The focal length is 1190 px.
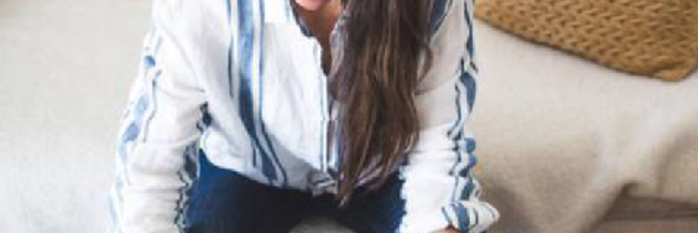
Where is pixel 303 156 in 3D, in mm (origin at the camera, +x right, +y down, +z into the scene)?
(-49, 43, 1298)

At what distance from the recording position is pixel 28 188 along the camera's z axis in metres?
1.45

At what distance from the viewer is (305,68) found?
1.20 meters

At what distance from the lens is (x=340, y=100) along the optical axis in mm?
1207

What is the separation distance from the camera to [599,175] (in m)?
1.47

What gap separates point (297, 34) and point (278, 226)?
0.96 ft

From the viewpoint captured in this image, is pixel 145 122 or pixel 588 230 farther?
pixel 588 230

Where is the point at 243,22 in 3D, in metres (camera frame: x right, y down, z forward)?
(-0.10, -0.09, 1.17)

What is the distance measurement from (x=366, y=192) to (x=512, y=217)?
0.23 meters

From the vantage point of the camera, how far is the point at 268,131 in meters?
1.27

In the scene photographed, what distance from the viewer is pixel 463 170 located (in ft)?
4.07

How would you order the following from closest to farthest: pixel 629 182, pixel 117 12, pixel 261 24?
pixel 261 24
pixel 629 182
pixel 117 12

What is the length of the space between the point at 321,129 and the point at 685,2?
1.85 feet

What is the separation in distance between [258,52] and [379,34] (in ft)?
0.42

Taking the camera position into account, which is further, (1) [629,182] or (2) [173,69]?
(1) [629,182]

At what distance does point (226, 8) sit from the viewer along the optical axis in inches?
45.9

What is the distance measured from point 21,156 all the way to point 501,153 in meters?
0.59

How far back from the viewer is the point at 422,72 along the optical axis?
47.9 inches

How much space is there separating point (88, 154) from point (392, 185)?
389mm

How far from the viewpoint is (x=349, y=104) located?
1.20 m

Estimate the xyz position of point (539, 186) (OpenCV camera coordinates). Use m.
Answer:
(0.24, 0.09, 1.48)

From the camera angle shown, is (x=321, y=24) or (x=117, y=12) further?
(x=117, y=12)

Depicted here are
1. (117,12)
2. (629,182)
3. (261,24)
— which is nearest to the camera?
(261,24)
